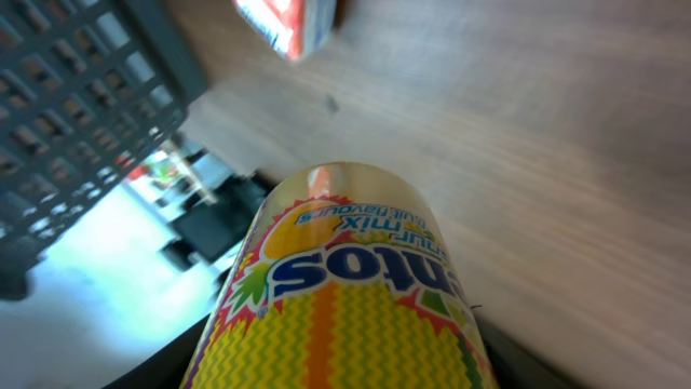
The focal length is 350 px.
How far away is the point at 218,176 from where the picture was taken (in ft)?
8.475

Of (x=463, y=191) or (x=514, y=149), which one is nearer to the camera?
(x=514, y=149)

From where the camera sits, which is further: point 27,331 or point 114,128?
point 27,331

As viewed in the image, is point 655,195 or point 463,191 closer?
point 655,195

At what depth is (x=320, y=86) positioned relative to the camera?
23.7cm

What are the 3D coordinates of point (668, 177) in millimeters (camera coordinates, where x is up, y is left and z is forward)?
(6, -113, 120)

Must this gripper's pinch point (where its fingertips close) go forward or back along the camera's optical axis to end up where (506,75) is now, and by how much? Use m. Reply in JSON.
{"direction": "forward", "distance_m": 0.042}

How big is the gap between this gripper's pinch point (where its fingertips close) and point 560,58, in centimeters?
11.3

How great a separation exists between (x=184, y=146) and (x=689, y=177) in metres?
2.228

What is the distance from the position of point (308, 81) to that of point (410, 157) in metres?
0.090

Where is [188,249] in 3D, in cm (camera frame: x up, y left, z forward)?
(-40.6, 113.1, 256.7)

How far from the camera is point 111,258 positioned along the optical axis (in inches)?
100.19

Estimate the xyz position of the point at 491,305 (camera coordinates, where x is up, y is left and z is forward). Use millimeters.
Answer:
(-90, -121, 282)

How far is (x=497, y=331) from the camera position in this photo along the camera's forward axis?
1.020 feet

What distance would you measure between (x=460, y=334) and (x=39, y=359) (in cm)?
342.7

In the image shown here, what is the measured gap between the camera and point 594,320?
0.203 metres

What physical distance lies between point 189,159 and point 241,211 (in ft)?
1.759

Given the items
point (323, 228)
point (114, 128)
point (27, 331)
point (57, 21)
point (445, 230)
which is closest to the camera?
point (323, 228)

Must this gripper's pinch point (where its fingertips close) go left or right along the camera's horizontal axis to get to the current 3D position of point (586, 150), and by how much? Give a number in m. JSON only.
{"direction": "right", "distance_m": 0.095}

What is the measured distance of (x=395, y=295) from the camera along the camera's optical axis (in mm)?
60

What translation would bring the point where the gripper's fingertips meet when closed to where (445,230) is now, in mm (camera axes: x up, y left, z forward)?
(8, -75, 158)

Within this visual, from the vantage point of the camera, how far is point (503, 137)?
159mm

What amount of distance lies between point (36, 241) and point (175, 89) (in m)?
0.194

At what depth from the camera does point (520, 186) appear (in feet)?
0.563

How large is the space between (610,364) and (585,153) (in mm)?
170

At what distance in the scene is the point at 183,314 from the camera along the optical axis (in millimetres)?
2880

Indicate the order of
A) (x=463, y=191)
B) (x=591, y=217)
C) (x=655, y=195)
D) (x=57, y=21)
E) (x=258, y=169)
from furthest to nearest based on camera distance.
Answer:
(x=258, y=169) > (x=57, y=21) > (x=463, y=191) > (x=591, y=217) > (x=655, y=195)
